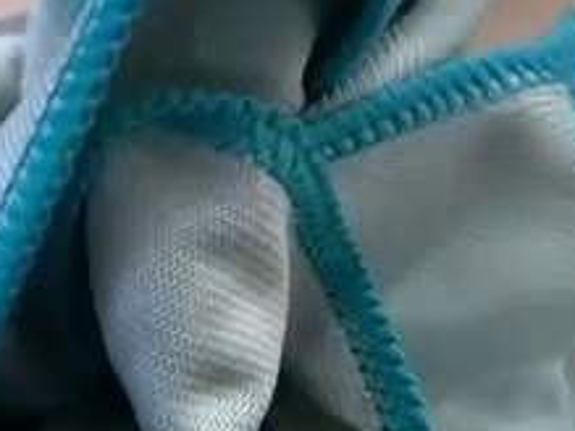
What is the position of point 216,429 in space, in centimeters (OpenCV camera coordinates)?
(-0.7, 2.1, 8.4)

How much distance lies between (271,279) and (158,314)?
0.043 ft

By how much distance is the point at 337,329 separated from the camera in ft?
0.344

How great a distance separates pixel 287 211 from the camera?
0.318 ft

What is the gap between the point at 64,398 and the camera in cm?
9.4

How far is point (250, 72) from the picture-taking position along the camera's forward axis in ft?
0.315

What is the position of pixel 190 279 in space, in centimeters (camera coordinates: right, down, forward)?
(-1.0, 0.7, 8.8)

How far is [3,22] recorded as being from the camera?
0.611 feet

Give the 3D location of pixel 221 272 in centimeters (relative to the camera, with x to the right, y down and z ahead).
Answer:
(-0.7, 0.6, 8.9)

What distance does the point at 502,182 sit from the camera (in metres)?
0.111

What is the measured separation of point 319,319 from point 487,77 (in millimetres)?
35

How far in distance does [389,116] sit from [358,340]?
1.04 inches

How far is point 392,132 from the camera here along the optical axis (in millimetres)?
104

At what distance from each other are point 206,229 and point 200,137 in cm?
1.1

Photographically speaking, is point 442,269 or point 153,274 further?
point 442,269

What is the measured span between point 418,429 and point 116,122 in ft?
0.169

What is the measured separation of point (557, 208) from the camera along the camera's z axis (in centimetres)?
11.4

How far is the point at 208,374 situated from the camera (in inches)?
3.37
